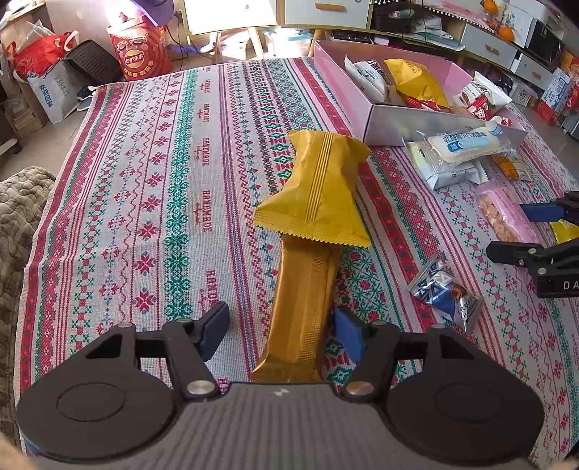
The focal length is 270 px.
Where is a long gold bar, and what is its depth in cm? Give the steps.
Location: (304, 307)
Opposite edges: (272, 308), (328, 319)
Size in pixels = √((328 - 272)² + (319 - 308)²) = 57 px
Real size ≈ 3.2 cm
Depth = focal length · real size / size in pixels = 270 · 3.2 / 57 = 15.2 cm
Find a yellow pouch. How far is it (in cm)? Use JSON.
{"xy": [318, 188], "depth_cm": 16.0}
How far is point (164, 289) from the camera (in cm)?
16.8
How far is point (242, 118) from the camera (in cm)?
26.0
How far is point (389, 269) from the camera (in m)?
0.178
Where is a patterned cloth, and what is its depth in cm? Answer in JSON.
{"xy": [145, 181], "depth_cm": 21.8}
